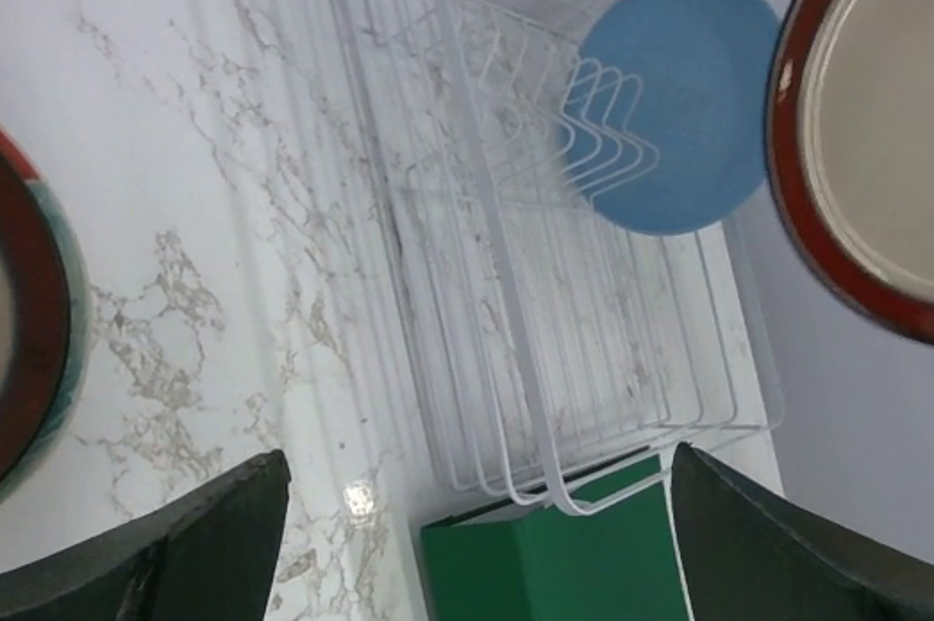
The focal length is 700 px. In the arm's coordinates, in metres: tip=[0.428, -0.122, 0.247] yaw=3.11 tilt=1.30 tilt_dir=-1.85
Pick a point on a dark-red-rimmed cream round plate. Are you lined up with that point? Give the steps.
Dark-red-rimmed cream round plate: at (908, 97)
Spot straight below the gripper: (129, 541)
Offset right in the picture ≈ 0.179 m
Offset up in the picture ≈ 0.163 m
Picture right, in the arm's axes = (cos(yaw), sin(yaw)) = (cos(3.11), sin(3.11)) = (-1.000, 0.032)
Picture up, in the arm's axes = (-sin(yaw), cos(yaw)) = (-0.032, -1.000)
Move = offset right * picture right + offset up * picture up = 0.179 * (-1.000, 0.032) + 0.163 * (-0.032, -1.000) = (-0.184, -0.157) m
Target = tip + move = (0.428, -0.122) + (-0.184, -0.157) = (0.244, -0.279) m
Length of the move = sqrt((-0.184)^2 + (-0.157)^2) = 0.242 m
Lined up (within 0.02 m)? 0.242 >= 0.02, so no
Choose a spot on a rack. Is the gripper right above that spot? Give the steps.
Rack: at (577, 341)
Spot straight below the gripper: (129, 541)
Offset right in the picture ≈ 0.326 m
Offset up in the picture ≈ 0.184 m
Picture right, in the arm's axes = (cos(yaw), sin(yaw)) = (cos(3.11), sin(3.11)) = (-1.000, 0.032)
Picture up, in the arm's axes = (-sin(yaw), cos(yaw)) = (-0.032, -1.000)
Move = offset right * picture right + offset up * picture up = 0.326 * (-1.000, 0.032) + 0.184 * (-0.032, -1.000) = (-0.332, -0.174) m
Target = tip + move = (0.428, -0.122) + (-0.332, -0.174) = (0.096, -0.296) m
Length of the move = sqrt((-0.332)^2 + (-0.174)^2) = 0.375 m
Lined up (within 0.02 m)? 0.375 >= 0.02, so no
